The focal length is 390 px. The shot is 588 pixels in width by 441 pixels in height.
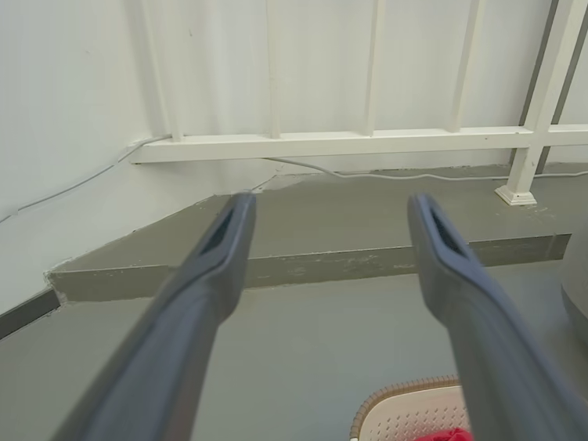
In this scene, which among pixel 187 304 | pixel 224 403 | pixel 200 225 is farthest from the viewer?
pixel 200 225

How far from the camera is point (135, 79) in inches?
26.58

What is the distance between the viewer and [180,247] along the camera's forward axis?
764mm

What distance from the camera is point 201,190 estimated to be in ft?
2.973

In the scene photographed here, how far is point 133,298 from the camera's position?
75.5 centimetres

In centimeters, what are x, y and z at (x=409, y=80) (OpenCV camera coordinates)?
(27.5, -33.5, 87.1)

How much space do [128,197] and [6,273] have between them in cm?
22.9

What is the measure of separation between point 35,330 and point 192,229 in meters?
0.319

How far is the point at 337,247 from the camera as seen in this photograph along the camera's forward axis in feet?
2.480

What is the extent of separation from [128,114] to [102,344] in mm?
399

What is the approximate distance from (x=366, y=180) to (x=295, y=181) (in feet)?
0.612

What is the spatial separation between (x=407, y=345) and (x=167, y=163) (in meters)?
0.580

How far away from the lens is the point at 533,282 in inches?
29.63

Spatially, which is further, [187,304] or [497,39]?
[497,39]

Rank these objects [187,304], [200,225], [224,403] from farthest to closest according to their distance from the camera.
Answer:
[200,225]
[224,403]
[187,304]

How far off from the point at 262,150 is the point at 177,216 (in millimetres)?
256

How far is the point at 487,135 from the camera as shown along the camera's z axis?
77.9 cm

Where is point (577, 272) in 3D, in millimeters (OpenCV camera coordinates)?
(443, 82, 572)

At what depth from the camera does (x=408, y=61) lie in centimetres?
84.6

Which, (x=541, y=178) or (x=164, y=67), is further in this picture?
(x=541, y=178)

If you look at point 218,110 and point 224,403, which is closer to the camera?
point 224,403

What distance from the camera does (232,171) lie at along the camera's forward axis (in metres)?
0.949

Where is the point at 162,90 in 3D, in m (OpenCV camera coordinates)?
(-0.241, -0.239, 0.694)
